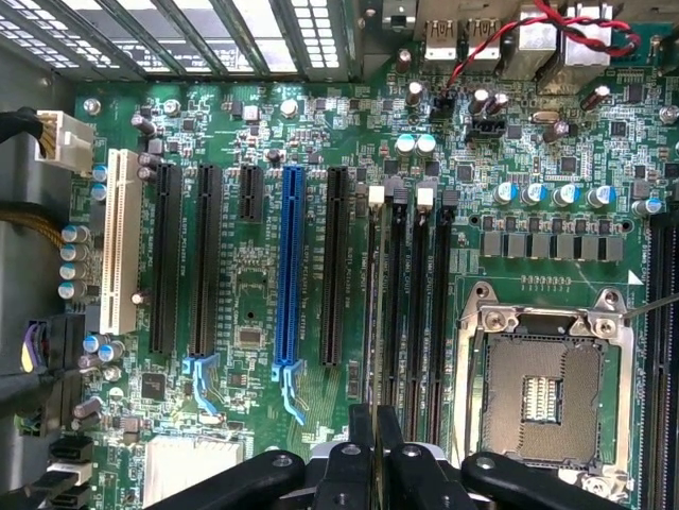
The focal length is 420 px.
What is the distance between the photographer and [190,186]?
0.667 feet

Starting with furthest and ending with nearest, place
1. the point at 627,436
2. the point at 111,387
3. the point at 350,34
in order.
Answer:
the point at 111,387 → the point at 627,436 → the point at 350,34

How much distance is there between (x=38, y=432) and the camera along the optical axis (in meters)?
0.185

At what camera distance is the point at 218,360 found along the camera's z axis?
202 millimetres

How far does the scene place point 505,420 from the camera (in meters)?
0.188

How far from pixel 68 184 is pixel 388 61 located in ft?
0.557

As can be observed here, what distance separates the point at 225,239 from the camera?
202mm

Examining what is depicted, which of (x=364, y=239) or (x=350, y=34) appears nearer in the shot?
(x=350, y=34)

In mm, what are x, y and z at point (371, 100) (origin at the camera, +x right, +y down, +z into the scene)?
(16, -75, 197)

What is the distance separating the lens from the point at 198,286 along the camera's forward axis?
0.195 meters

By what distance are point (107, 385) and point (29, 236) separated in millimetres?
80

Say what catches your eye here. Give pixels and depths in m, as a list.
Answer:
- empty processor socket (542, 394): 0.187 m
- ram (371, 319): 0.194 m

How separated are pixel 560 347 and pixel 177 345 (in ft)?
0.587

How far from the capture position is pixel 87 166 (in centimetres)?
20.3

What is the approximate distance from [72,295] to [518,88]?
232 millimetres

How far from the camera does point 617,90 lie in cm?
18.6

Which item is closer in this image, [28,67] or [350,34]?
[350,34]

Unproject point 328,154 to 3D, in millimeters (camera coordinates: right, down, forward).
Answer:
(-5, -50, 198)
